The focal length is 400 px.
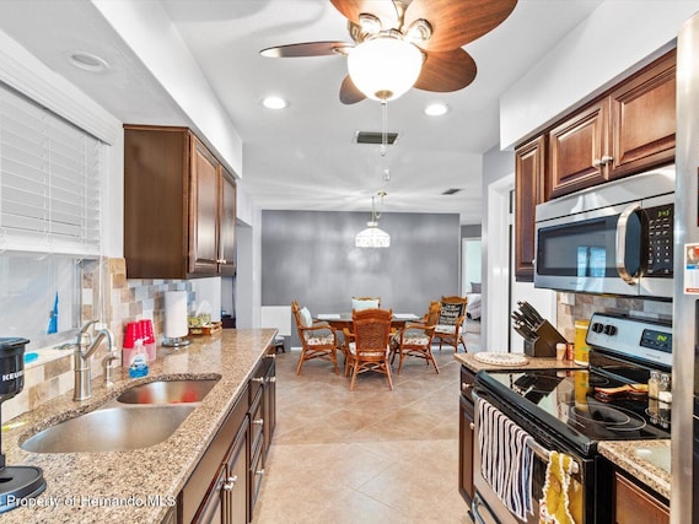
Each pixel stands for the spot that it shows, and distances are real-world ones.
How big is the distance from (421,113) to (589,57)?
114cm

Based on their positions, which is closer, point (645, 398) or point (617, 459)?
point (617, 459)

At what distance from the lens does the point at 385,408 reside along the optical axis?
13.0ft

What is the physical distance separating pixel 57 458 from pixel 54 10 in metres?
1.25

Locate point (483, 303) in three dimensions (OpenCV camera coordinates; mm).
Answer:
(1128, 351, 3324)

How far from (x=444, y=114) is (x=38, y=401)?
2616mm

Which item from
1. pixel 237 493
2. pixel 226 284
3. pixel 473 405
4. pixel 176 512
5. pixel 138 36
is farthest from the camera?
pixel 226 284

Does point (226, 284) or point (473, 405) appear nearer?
point (473, 405)

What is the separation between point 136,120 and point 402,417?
3.19 metres

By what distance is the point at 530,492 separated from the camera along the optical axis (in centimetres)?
138

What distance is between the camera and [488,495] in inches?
70.4

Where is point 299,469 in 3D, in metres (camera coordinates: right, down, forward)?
(-0.35, 1.45, 2.75)

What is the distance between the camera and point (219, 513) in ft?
4.66

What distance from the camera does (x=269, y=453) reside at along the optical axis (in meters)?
2.98

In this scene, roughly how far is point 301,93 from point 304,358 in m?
3.63

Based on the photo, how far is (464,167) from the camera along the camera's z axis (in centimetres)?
411

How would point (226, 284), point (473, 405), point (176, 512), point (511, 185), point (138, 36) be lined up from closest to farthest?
point (176, 512)
point (138, 36)
point (473, 405)
point (511, 185)
point (226, 284)

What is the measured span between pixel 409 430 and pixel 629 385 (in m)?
2.15

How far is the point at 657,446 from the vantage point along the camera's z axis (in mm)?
1103

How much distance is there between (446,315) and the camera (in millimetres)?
6165

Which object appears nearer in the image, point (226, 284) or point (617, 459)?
point (617, 459)

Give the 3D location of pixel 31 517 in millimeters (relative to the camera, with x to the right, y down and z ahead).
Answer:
(-658, 529, 819)

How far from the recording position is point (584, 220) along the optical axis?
164 cm
